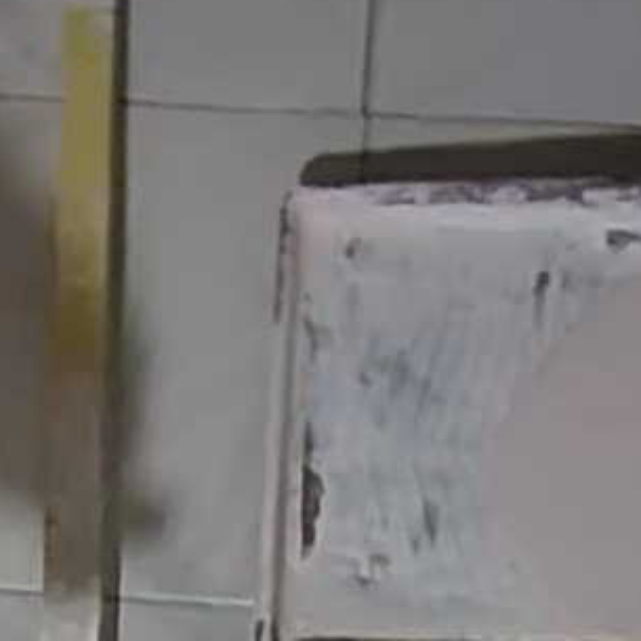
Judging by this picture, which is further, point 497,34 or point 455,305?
point 497,34

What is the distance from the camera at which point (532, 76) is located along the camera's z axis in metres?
0.97

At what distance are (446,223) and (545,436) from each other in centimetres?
13.3

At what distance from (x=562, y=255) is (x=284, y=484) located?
0.21 meters

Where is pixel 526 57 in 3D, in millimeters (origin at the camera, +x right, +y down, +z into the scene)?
(130, -165, 978)

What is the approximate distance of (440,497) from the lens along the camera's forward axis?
2.852ft

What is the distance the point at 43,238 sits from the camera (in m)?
0.94

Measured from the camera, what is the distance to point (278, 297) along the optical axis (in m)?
0.87

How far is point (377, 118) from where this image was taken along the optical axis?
38.41 inches

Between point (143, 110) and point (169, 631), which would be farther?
point (143, 110)

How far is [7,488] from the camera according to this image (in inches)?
35.55

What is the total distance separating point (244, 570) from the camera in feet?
2.87

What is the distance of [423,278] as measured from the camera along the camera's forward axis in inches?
35.55

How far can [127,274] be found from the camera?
2.977 feet

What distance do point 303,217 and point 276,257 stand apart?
0.05m

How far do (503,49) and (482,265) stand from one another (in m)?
0.17

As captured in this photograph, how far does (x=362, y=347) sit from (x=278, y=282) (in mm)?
63

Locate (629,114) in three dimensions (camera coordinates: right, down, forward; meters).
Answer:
(0.190, -0.127, 0.956)

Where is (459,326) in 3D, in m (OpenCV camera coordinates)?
(0.079, 0.003, 0.896)

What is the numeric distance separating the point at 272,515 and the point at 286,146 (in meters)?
0.24
